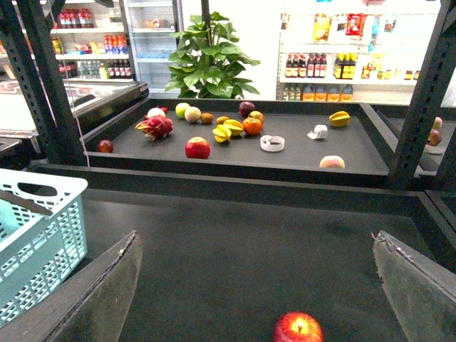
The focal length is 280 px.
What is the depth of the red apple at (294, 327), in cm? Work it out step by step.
Actual size ≈ 7.2 cm
Edges: (275, 327), (320, 327)
Apparent size = 320 - 275 = 45 px
Depth = focal length × actual size / apparent size = 280 × 7.2 / 45 = 44.8 cm
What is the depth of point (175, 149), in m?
1.177
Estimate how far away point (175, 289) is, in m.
0.583
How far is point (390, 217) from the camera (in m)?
0.745
